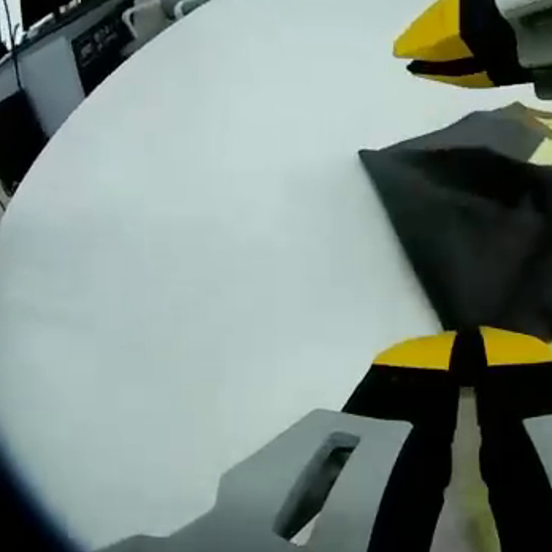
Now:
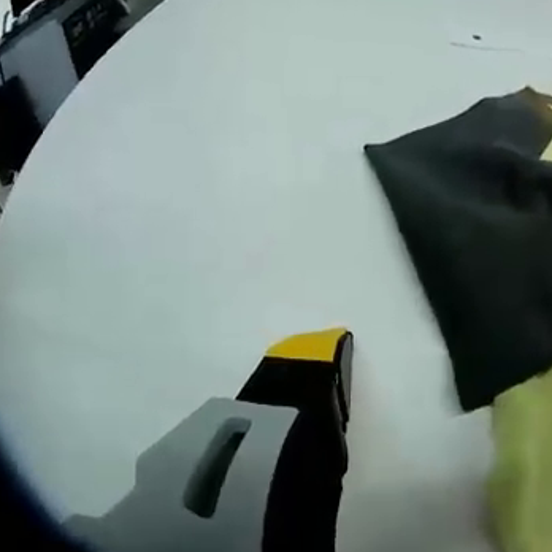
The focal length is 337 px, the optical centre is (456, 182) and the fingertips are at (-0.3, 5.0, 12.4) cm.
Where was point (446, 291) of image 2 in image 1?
[441, 283]
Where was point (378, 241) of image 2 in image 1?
[372, 239]
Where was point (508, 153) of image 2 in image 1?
[497, 158]
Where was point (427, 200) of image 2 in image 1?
[420, 200]
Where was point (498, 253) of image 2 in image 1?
[487, 246]
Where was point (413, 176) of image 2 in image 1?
[406, 179]
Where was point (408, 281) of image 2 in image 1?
[403, 274]
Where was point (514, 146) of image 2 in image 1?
[503, 153]
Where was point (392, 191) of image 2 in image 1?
[386, 191]
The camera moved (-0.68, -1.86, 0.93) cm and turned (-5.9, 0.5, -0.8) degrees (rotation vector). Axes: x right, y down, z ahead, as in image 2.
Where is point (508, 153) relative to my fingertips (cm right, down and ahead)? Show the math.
Match in image 1: (497, 158)
Lens distortion: small
With the camera's turn undone = (497, 158) rotated by (5.9, -0.5, 0.8) degrees = (495, 123)
Disparity in y = 123 - 153 = -30 px
Pixels from centre = 123 - 182 = -59 px
Depth = (focal length * move down - pixels from centre * move ahead) / disparity = (337 * (-1.86) - (-59) * 0.93) / (-30) = (-626.82 - (-54.87)) / (-30) = -571.95 / (-30) = 19.1 cm
Right of the camera = (x - centre x) * depth / focal length = (508 - 456) * 19.1 / 337 = 2.9 cm
Down from the camera = (y - centre y) * depth / focal length = (153 - 182) * 19.1 / 337 = -1.6 cm
Offset = (right, down, depth) - fingertips = (2.9, -1.6, 19.1) - (-0.3, 5.0, 12.4) = (3.2, -6.6, 6.7) cm
Would closing now pinch that exact spot? no
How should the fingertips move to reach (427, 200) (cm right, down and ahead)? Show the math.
Match in image 1: (420, 200)
Lens distortion: small
With the camera's turn undone = (420, 200) rotated by (5.9, -0.5, 0.8) degrees = (417, 165)
Disparity in y = 165 - 200 = -35 px
Pixels from centre = 165 - 182 = -17 px
Depth = (focal length * move down - pixels from centre * move ahead) / disparity = (337 * (-1.86) - (-17) * 0.93) / (-35) = (-626.82 - (-15.81)) / (-35) = -611.01 / (-35) = 17.5 cm
Right of the camera = (x - centre x) * depth / focal length = (427 - 456) * 17.5 / 337 = -1.5 cm
Down from the camera = (y - centre y) * depth / focal length = (200 - 182) * 17.5 / 337 = 0.9 cm
Offset = (right, down, depth) - fingertips = (-1.5, 0.9, 17.5) - (-0.3, 5.0, 12.4) = (-1.2, -4.1, 5.1) cm
Would closing now pinch that exact spot? no
